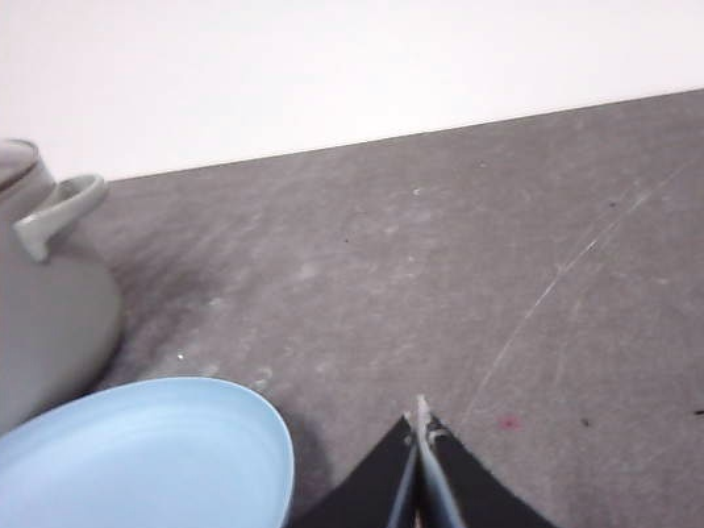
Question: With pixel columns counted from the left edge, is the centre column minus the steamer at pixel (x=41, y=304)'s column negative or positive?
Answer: positive

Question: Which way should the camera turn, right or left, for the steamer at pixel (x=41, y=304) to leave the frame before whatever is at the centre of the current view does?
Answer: right

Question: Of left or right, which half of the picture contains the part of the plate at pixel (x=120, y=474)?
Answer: left

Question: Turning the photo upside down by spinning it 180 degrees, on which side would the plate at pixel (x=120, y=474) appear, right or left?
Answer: right

